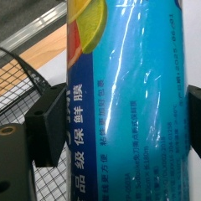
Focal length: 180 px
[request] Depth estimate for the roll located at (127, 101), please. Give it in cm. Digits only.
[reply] 7.5
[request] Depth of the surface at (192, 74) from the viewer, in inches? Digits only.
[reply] 11.5
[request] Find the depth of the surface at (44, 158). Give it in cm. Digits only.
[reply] 8.2
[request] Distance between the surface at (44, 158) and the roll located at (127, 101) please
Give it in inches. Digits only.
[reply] 1.8
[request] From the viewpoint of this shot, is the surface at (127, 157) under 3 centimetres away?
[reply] No
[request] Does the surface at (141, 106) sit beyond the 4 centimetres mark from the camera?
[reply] Yes
